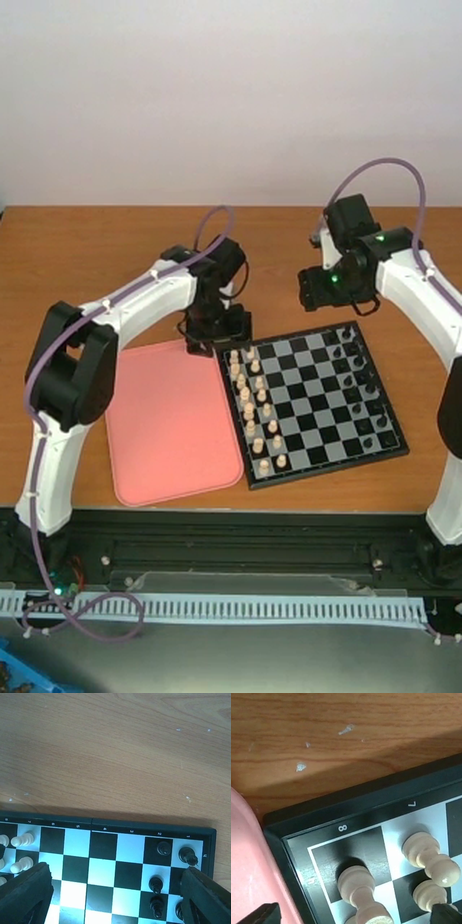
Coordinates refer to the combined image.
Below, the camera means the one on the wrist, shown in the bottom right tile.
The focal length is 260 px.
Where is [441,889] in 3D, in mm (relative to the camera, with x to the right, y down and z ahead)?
(47, 40, 125)

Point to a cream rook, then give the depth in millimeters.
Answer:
(367,901), 101 millimeters

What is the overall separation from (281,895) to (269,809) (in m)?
0.045

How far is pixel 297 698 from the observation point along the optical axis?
0.336ft

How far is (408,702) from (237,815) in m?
0.087

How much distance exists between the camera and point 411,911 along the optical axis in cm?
13.6

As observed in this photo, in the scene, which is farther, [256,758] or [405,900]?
[405,900]

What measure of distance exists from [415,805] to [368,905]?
4.7cm

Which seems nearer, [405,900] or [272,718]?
[272,718]

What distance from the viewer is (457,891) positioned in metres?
0.139

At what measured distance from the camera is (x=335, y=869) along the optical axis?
115 mm

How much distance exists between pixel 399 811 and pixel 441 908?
0.141 feet

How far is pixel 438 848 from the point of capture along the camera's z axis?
0.369 feet

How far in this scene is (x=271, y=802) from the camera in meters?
0.114

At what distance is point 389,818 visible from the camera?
112 mm

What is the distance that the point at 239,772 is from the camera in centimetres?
10.7

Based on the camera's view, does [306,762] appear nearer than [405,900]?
Yes

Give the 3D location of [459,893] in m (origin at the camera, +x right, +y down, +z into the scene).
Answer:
(0.063, 0.048, 0.141)
